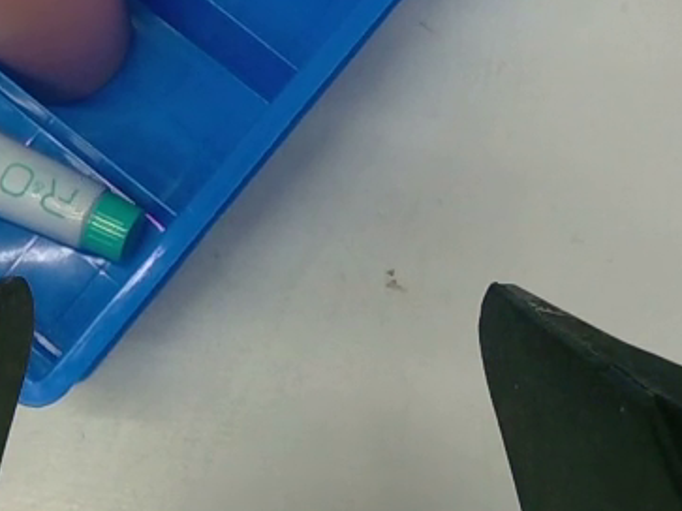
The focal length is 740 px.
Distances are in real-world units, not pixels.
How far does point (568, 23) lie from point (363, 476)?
0.265m

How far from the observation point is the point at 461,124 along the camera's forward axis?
15.52 inches

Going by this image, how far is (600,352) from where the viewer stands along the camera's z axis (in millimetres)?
108

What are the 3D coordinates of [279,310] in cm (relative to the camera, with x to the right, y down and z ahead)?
(-3.1, 2.7, 36.4)

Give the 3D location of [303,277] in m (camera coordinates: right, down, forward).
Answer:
(-0.019, 0.010, 0.369)

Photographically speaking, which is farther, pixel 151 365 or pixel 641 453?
pixel 151 365

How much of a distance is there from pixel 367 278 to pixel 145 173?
12.2cm

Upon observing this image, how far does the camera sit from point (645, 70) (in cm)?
41.9

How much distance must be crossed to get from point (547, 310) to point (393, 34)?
0.966 ft

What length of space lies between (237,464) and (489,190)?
0.187m

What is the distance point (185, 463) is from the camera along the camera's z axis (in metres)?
0.348

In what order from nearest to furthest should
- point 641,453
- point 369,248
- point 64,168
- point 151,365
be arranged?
1. point 641,453
2. point 64,168
3. point 151,365
4. point 369,248

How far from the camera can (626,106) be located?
41.4 centimetres

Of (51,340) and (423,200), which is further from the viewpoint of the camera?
(423,200)

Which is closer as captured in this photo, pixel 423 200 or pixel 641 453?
pixel 641 453

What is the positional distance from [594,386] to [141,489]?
0.285 meters

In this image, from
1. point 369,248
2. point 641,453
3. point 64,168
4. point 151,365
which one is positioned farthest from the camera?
point 369,248

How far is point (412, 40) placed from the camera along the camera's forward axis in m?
0.395

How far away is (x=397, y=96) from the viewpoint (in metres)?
0.389

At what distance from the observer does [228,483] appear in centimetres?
35.0

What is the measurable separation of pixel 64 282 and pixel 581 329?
276mm

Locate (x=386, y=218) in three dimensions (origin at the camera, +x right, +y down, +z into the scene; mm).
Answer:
(22, -19, 380)

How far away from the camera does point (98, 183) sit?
0.334m
